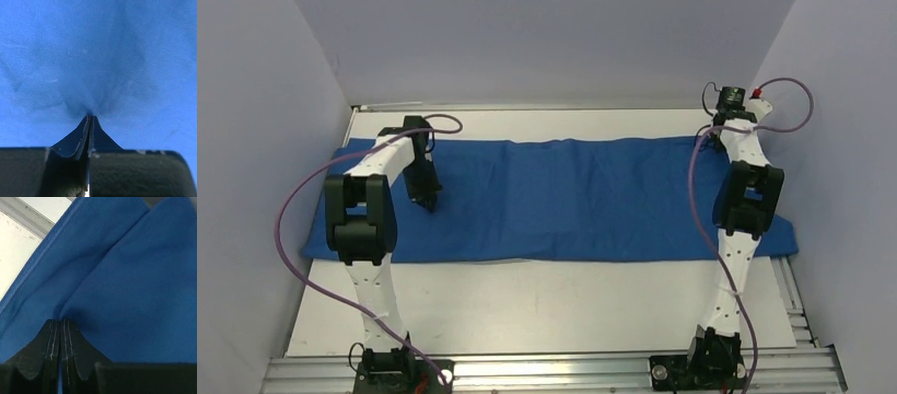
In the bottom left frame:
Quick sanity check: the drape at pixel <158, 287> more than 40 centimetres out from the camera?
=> no
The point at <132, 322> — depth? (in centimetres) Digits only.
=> 15.7
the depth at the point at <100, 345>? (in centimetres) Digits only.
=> 15.5
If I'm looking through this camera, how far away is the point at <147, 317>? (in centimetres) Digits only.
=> 15.8
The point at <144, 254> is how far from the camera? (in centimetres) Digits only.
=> 15.2
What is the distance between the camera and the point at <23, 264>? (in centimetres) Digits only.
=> 14.9
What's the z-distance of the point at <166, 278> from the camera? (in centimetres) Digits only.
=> 15.7
